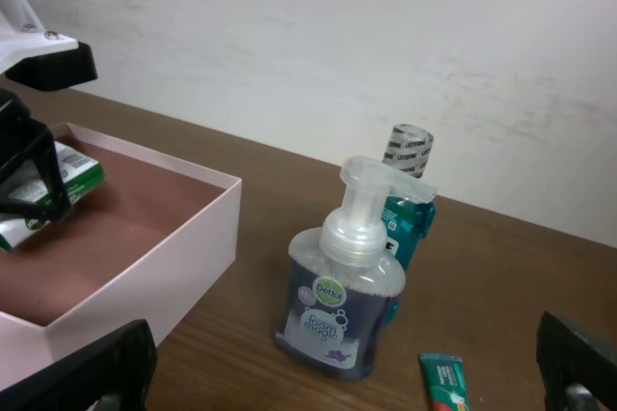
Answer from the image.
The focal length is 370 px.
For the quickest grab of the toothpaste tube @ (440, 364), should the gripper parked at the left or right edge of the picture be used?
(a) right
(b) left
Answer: a
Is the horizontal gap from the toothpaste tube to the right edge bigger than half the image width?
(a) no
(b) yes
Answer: a
